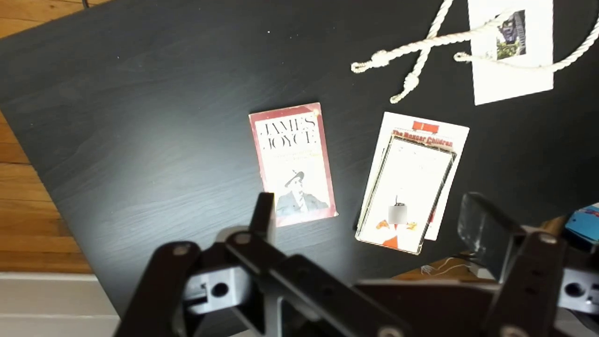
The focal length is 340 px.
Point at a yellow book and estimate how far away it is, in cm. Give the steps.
Position in the image: (292, 163)
Opposite edges: (284, 107), (304, 221)
Size in the image = sqrt((304 - 284)^2 + (221 - 107)^2) = 116 px
True size: about 18.6 cm
Distance = focal length * true size / size in the image = 340 * 18.6 / 116 = 54.5 cm
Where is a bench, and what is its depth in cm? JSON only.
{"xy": [154, 116], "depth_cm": 50.3}
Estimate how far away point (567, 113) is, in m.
0.555
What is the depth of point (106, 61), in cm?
48.0
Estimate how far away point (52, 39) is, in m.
0.469
